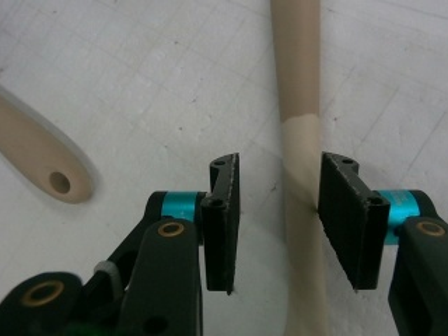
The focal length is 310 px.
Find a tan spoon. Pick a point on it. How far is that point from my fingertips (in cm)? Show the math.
Where the fingertips would meet: pixel (273, 185), depth ≈ 11.2 cm
Tan spoon: pixel (31, 149), depth ≈ 15.1 cm
Ahead = object depth - fingertip depth = 15.1 - 11.2 = 3.9 cm
Right of the fingertips ≈ -11.8 cm
Down from the fingertips ≈ -1.6 cm
Distance = sqrt(ahead^2 + right^2 + down^2) = sqrt(3.9^2 + (-11.8)^2 + (-1.6)^2) = 12.5 cm
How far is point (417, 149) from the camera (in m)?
0.11
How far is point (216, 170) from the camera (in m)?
0.09
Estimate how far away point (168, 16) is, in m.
0.16
